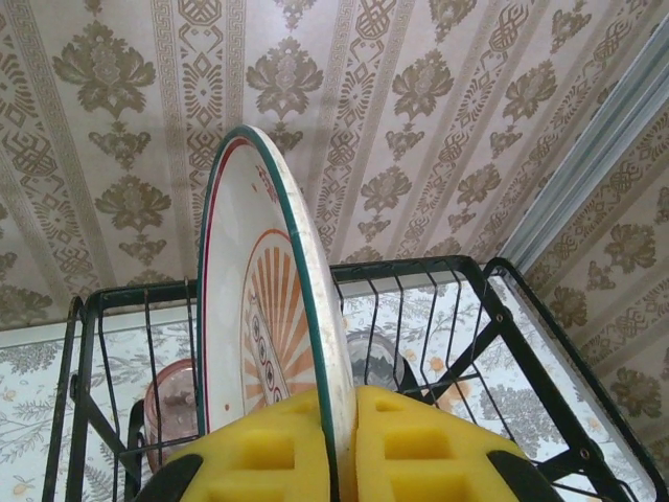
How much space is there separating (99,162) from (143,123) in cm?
5.7

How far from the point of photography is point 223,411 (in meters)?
0.197

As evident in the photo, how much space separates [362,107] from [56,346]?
16.73 inches

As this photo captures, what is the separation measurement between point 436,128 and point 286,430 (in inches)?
17.16

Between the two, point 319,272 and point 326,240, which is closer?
point 319,272

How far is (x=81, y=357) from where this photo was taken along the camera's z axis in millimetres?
205

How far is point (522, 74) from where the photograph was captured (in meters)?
0.435

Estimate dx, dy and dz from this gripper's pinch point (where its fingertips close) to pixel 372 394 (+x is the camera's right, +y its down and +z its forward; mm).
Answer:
(6, -6, -9)

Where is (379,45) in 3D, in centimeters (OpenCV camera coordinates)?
(3.8, -18.3, 36.3)

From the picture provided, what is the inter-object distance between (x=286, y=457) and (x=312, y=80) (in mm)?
354

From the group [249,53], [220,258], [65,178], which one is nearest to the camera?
[220,258]

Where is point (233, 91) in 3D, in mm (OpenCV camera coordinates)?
(-90, -138, 353)

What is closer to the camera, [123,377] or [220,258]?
[220,258]

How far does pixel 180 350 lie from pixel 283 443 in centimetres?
45.3

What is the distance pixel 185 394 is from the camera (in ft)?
0.967

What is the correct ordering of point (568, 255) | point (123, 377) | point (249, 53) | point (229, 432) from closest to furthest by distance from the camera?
1. point (229, 432)
2. point (249, 53)
3. point (123, 377)
4. point (568, 255)

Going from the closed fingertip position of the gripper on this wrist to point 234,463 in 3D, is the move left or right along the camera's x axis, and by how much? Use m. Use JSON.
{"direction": "left", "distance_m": 0.017}

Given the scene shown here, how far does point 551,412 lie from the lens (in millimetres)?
255

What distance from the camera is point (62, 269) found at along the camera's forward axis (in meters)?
0.438

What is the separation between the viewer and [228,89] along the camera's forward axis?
0.351 meters

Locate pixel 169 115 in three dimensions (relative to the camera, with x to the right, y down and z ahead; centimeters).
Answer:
(-14.5, -11.7, 35.2)

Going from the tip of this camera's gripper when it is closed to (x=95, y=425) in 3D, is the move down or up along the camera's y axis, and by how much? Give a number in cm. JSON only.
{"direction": "down", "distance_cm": 6.2}

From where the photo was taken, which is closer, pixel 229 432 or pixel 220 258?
pixel 229 432

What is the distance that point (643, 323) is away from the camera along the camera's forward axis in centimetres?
52.3

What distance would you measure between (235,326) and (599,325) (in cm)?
58.1

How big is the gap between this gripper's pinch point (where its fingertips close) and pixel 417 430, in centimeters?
2.6

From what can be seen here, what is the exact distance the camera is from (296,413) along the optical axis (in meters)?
0.077
